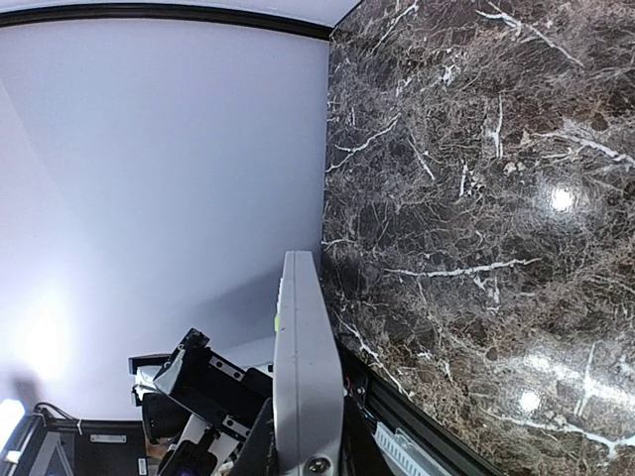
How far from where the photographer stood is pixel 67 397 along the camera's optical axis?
0.63 metres

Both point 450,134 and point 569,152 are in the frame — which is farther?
point 450,134

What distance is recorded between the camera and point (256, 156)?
750 millimetres

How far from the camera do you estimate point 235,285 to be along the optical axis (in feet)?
2.50

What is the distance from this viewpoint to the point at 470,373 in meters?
0.35

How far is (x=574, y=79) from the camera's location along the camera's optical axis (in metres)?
0.22

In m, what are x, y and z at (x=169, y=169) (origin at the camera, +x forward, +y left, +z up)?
(0.685, 0.301, 0.151)

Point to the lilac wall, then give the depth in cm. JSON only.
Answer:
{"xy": [150, 198], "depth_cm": 67.6}

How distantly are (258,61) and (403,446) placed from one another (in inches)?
32.93

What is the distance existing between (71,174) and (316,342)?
754 mm

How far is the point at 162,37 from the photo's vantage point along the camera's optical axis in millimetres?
641

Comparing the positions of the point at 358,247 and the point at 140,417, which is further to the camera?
the point at 140,417

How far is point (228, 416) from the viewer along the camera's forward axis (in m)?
0.26

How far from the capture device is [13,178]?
0.55 m

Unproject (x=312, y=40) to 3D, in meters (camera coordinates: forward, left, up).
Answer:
(0.767, -0.010, 0.506)

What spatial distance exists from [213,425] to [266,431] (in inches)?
8.81

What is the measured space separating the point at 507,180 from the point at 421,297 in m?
0.20
